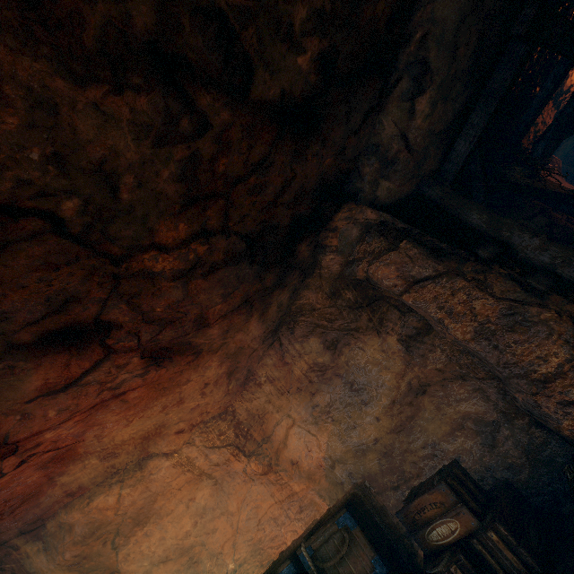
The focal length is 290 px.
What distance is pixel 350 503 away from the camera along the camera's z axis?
437 centimetres

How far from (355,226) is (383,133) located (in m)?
1.51

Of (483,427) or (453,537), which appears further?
(483,427)

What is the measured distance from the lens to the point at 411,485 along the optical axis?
6066mm

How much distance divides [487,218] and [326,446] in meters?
5.89

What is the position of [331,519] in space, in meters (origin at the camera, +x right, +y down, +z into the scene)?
(0.64, 3.37, 4.15)

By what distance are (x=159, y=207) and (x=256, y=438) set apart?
21.9ft

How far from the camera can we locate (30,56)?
1.79 metres

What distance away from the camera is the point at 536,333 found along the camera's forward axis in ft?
11.6

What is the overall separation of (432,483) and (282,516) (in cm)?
492

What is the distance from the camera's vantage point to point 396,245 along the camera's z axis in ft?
15.5

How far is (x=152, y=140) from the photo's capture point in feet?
8.13

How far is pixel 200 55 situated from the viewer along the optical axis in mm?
2330

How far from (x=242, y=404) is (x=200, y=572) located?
440 cm

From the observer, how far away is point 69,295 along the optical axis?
288 centimetres

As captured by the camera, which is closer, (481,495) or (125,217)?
(125,217)

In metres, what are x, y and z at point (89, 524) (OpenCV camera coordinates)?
(-4.35, 5.22, 6.31)

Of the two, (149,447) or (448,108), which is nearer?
(448,108)

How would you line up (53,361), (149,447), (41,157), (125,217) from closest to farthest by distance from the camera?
(41,157) < (125,217) < (53,361) < (149,447)

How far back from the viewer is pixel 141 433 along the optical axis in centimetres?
610

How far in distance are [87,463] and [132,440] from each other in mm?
820

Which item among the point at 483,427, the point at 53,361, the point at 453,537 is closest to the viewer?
the point at 53,361

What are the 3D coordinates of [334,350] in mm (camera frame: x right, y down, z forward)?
(1113, 1494, 6781)
